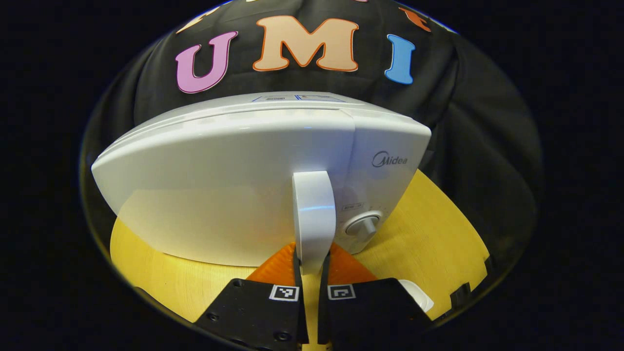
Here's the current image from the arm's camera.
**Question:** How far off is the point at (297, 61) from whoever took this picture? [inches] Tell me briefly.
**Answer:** Around 14.4 inches.

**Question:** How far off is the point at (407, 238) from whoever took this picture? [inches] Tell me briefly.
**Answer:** Around 9.6 inches.

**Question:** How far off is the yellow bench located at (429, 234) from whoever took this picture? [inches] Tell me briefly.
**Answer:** Around 9.5 inches.

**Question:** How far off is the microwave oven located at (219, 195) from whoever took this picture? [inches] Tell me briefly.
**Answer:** Around 3.7 inches.

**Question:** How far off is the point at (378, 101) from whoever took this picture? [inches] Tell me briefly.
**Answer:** Around 19.0 inches.

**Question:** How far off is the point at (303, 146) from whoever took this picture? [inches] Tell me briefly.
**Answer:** Around 3.2 inches.

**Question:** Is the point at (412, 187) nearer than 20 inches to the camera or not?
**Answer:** yes

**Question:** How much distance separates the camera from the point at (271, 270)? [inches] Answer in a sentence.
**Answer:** It's roughly 3.3 inches from the lens.

